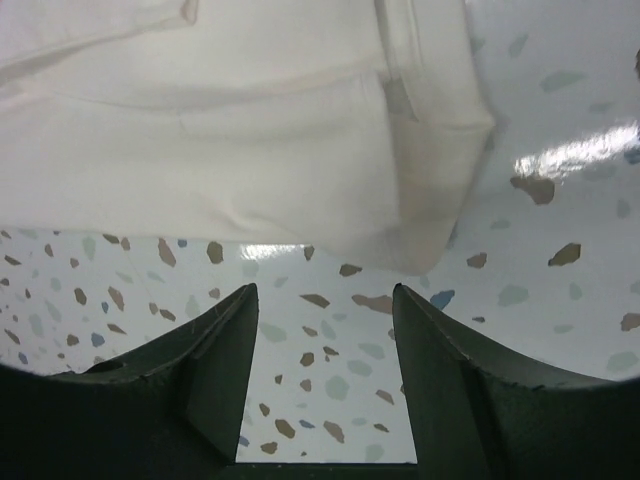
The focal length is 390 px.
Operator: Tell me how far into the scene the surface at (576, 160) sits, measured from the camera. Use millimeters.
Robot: approx. 162 millimeters
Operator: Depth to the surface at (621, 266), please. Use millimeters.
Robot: approx. 173 millimeters
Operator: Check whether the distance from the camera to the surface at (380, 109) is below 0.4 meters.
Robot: yes
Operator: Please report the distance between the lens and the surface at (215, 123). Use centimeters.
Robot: approx. 20.9 centimeters
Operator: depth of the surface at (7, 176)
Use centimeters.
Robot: approx. 27.9 centimeters
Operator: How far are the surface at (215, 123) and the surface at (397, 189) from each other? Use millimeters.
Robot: approx. 103 millimeters
